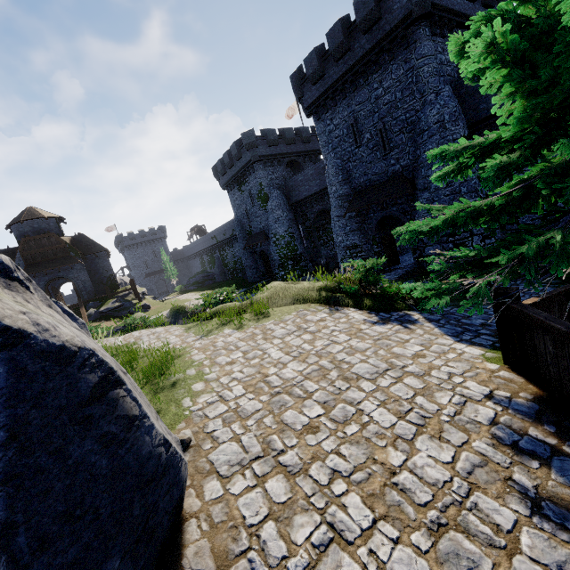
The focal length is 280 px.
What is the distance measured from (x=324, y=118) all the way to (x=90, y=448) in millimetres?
25919

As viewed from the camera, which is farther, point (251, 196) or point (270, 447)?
point (251, 196)

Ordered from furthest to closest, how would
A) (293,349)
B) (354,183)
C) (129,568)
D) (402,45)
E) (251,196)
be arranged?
(251,196), (354,183), (402,45), (293,349), (129,568)

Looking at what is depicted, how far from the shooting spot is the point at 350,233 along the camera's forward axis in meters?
23.6

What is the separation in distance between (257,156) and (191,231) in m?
44.1

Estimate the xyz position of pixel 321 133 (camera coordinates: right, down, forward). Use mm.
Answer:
(3060, -12571, 23594)

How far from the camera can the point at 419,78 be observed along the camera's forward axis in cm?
1661

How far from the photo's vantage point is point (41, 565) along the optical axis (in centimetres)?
154

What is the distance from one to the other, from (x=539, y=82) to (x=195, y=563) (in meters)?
6.11

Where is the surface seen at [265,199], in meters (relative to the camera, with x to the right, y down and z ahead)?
(-2.24, -9.96, 33.38)

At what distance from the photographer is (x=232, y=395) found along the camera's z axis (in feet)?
16.9

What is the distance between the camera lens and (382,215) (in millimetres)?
21438

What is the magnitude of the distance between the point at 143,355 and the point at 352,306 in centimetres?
650

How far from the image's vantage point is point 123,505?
2.03 meters

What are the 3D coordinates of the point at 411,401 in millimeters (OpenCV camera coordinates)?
(1935, 1784, 4375)

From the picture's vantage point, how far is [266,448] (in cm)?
391

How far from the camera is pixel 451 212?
5137 millimetres

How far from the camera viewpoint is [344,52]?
19000mm

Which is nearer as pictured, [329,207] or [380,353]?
[380,353]

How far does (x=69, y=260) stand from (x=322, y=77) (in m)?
34.9

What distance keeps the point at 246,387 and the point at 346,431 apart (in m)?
2.08

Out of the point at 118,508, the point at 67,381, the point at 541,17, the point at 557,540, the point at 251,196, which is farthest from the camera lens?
the point at 251,196
